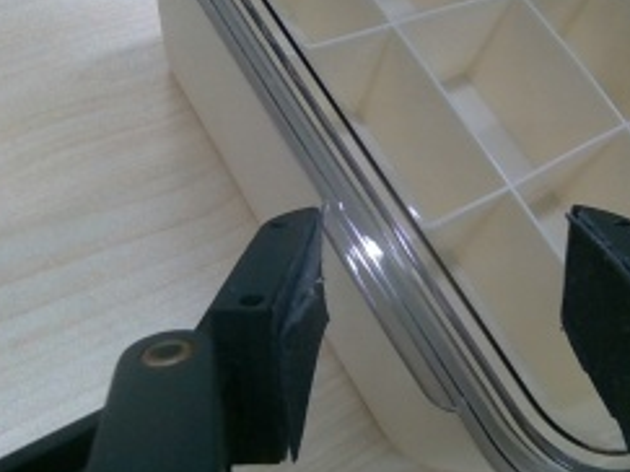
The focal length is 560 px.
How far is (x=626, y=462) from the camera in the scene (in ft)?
0.255

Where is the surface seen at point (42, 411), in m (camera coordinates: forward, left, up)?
(0.161, 0.071, -0.046)

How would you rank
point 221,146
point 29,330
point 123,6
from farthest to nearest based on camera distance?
point 123,6 > point 221,146 > point 29,330

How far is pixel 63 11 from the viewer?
0.211 meters

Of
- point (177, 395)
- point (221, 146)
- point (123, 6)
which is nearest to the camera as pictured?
point (177, 395)

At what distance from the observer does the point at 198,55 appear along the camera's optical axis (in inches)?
6.73

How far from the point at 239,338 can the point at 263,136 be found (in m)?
0.085

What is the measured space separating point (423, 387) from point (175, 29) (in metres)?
0.142

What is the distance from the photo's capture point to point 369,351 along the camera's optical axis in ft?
0.462

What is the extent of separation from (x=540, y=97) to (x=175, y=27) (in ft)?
0.423

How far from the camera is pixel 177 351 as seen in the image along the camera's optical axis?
0.070m

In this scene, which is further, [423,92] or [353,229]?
[423,92]

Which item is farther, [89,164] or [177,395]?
[89,164]

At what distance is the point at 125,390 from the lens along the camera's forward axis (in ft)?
0.212

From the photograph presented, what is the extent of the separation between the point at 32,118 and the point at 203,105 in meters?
0.055

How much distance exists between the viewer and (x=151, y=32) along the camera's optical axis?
0.703ft

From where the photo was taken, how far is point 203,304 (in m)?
0.179

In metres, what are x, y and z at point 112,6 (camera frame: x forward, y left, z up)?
(0.215, 0.073, 0.085)

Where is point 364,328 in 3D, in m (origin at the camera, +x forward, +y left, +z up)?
(0.133, -0.012, -0.022)

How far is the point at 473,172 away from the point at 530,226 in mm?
24

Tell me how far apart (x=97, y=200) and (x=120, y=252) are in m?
0.019

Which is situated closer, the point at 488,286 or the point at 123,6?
the point at 488,286

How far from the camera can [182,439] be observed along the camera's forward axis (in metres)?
0.056
